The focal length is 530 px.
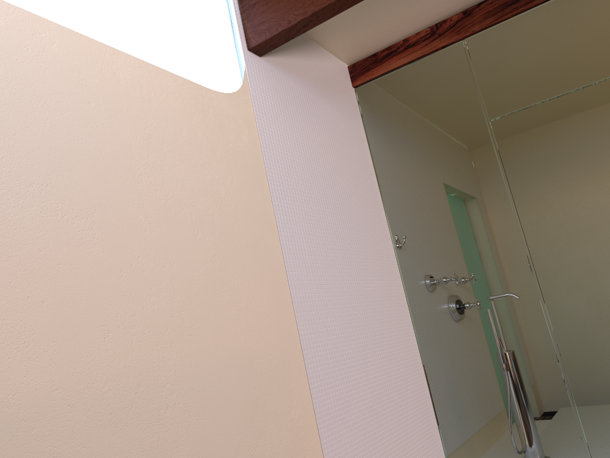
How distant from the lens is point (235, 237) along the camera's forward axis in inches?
71.9

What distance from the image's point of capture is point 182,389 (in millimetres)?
1461

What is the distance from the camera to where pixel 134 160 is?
5.09 feet

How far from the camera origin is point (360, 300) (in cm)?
244

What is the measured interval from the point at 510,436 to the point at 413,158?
1504mm

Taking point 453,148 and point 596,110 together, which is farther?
point 453,148

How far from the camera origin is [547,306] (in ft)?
8.16

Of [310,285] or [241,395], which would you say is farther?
[310,285]

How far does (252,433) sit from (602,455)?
1.68 m

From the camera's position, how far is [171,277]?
1534mm

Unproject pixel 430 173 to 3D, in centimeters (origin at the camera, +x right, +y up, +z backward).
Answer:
(68, 41, -285)

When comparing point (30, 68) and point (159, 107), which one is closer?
point (30, 68)

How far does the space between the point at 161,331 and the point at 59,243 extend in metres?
0.36

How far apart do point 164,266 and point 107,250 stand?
19 centimetres

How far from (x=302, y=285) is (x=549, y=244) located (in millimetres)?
1247

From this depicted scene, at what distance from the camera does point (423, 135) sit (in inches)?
114

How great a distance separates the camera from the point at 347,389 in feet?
7.04

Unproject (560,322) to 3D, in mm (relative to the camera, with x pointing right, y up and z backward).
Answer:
(1188, -335, -2451)

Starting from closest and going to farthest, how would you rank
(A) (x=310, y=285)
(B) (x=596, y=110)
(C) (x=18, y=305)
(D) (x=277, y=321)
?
(C) (x=18, y=305), (D) (x=277, y=321), (A) (x=310, y=285), (B) (x=596, y=110)

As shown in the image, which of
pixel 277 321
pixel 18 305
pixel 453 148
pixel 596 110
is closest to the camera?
pixel 18 305

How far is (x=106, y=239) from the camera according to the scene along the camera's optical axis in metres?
1.39

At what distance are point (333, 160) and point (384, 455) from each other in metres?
1.39

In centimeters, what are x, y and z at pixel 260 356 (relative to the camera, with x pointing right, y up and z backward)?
(-15, -36, -177)
